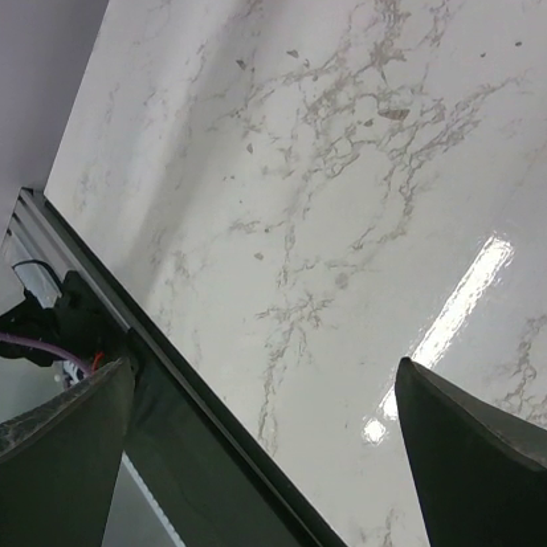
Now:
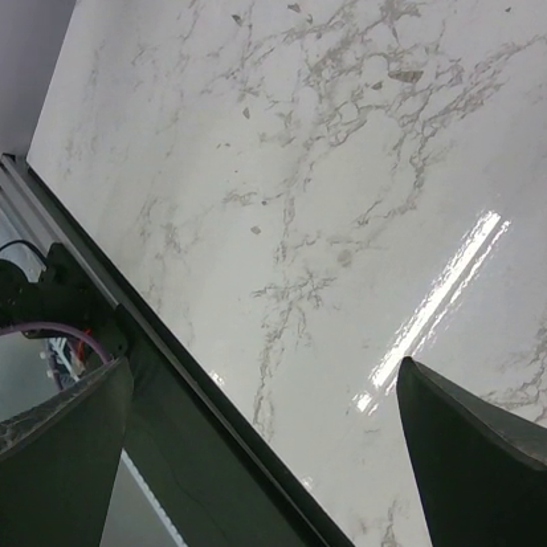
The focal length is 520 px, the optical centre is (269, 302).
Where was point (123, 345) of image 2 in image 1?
[135, 366]
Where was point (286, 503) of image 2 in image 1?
[290, 516]
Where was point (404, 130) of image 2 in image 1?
[394, 162]
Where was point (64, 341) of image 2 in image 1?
[77, 365]
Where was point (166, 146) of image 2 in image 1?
[175, 179]
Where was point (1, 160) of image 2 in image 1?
[20, 194]
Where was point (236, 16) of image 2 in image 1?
[240, 61]
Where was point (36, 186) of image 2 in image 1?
[52, 217]
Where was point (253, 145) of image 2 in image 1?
[256, 177]
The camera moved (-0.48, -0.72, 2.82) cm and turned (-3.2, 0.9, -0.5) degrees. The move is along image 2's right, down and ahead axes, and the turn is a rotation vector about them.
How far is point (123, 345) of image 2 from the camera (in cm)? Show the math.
In image 1: (135, 366)
Lens distortion: small
With the camera's turn undone = (135, 366) rotated by (3.2, -0.9, 0.5) degrees = (127, 336)
Parallax in y = 336 − 345 = -9 px, too small to triangulate
Estimated depth ≈ 55.0 cm
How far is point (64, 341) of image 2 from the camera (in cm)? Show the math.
In image 1: (77, 365)
Lens distortion: small
With the camera's turn undone = (77, 365) rotated by (3.2, -0.9, 0.5) degrees = (68, 334)
Parallax in y = 334 − 341 = -7 px, too small to triangulate
Estimated depth ≈ 63.3 cm
